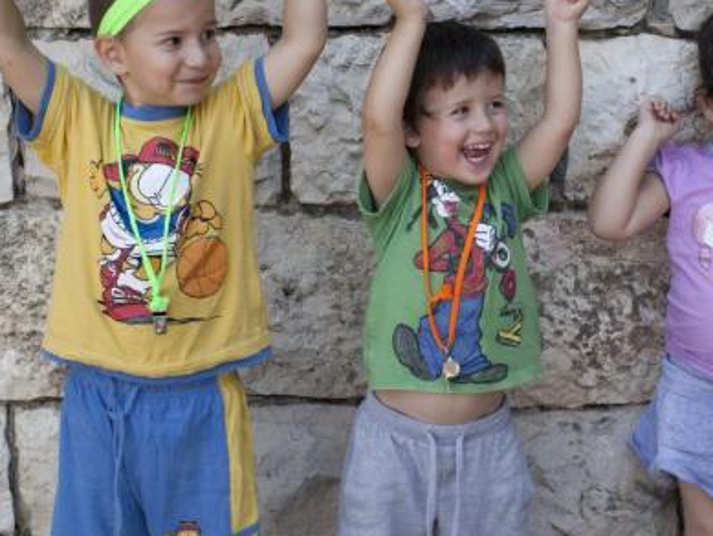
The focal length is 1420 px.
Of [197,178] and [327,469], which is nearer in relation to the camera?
[197,178]

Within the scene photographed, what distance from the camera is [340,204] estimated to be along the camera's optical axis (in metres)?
3.46

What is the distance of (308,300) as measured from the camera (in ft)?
11.4

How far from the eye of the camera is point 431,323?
3058 millimetres

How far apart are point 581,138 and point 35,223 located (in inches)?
52.6

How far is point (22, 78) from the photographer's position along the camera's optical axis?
9.90ft

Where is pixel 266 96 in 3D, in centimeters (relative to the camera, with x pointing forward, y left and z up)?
(302, 19, 36)

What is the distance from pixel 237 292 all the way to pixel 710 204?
1080mm

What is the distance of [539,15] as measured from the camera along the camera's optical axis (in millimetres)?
3325

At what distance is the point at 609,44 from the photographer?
10.9ft

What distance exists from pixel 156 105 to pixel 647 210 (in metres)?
1.13

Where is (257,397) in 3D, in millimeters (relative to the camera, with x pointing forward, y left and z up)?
(3573, 247, -324)

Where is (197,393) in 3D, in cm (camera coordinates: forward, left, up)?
(311, 35, -27)

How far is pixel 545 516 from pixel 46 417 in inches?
50.2

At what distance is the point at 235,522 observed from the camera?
3132 mm

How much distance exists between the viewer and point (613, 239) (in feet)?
10.8

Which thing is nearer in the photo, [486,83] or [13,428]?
[486,83]

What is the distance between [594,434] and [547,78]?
92cm

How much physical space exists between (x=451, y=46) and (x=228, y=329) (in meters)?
0.78

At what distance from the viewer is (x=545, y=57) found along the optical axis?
3.33 m
